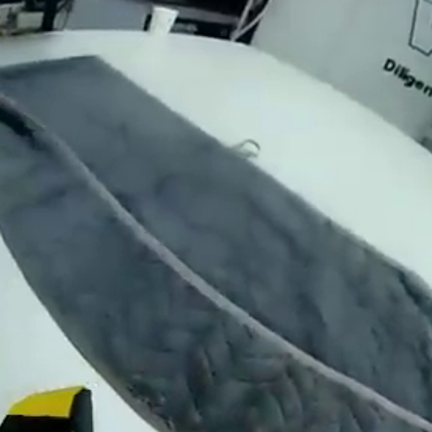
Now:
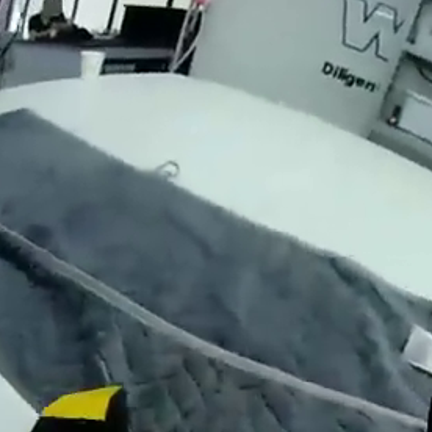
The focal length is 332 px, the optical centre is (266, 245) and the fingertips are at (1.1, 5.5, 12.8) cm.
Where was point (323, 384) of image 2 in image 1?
[393, 400]
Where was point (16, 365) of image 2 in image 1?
[99, 346]
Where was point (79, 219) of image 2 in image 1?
[164, 190]
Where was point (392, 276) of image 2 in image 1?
out of view
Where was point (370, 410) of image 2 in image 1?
out of view
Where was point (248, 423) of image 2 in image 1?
out of view
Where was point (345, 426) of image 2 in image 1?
out of view
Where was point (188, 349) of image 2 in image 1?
[288, 355]
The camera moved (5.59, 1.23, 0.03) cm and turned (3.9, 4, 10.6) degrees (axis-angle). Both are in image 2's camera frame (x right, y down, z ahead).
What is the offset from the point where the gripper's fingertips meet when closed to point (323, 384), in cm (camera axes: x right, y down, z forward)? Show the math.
Same point in image 1: (393, 400)
Lens distortion: too large to triangulate
Estimated depth ≈ 19.1 cm
Right of the camera ≈ 3.5 cm
Down from the camera ≈ 8.6 cm
Offset = (right, down, depth) - fingertips = (3.5, 8.6, 19.1) - (1.1, 5.5, 12.8) = (2.4, 3.1, 6.3) cm
Is that point where the fingertips would close? no
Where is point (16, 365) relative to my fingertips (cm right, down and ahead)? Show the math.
Same point in image 1: (99, 346)
Lens distortion: too large to triangulate
Estimated depth ≈ 13.7 cm
Right of the camera ≈ -13.9 cm
Down from the camera ≈ 6.7 cm
Offset = (right, down, depth) - fingertips = (-13.9, 6.7, 13.7) - (1.1, 5.5, 12.8) = (-15.0, 1.2, 0.9) cm
Is that point where the fingertips would close? no
